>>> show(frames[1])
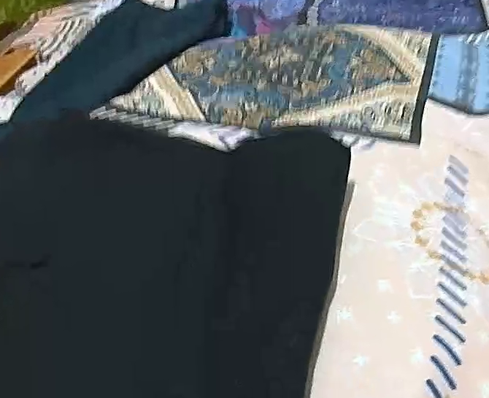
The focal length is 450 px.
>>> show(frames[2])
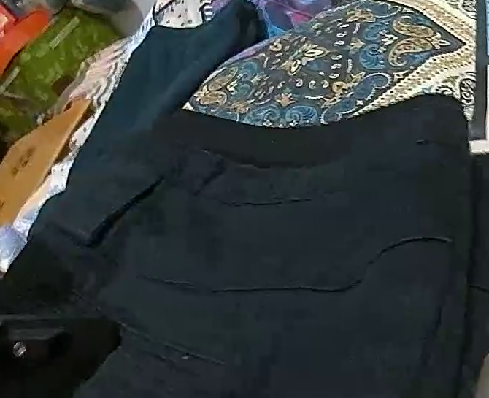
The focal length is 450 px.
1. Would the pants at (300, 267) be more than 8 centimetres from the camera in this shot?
Yes.
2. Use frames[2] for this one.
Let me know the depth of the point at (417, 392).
It's 9.5 centimetres away.
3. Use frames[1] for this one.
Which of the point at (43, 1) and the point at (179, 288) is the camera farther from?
That's the point at (43, 1).
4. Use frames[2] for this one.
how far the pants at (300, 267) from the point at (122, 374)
About 7.8 centimetres.
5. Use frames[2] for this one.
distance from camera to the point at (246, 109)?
Maybe 29.6 centimetres.
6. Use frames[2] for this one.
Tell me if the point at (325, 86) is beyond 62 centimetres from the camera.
No.
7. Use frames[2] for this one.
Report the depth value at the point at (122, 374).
About 15.6 centimetres from the camera.
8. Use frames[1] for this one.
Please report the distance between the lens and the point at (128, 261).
Its depth is about 18.4 centimetres.
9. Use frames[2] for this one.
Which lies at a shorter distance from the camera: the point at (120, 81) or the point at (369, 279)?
That's the point at (369, 279).
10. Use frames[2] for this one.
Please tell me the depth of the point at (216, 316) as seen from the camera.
Estimated at 15.5 centimetres.
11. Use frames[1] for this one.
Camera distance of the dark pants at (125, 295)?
The camera is 17.1 centimetres from the dark pants at (125, 295).
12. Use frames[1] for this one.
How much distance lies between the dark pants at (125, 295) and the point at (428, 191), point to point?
About 16.6 centimetres apart.
